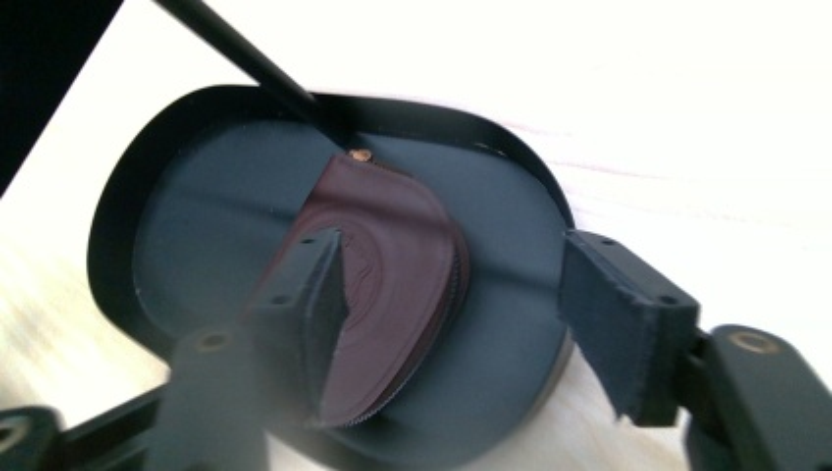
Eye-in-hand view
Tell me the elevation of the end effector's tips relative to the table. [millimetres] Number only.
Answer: 75
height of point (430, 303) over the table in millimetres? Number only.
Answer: 29
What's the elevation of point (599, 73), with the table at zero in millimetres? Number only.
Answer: 0
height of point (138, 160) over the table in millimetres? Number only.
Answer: 22
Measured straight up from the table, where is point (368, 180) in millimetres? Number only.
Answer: 33
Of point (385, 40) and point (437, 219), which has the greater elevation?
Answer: point (437, 219)
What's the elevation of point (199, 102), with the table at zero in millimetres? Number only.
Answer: 25
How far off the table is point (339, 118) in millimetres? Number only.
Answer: 17
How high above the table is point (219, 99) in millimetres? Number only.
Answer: 23
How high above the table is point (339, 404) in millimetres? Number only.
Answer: 29
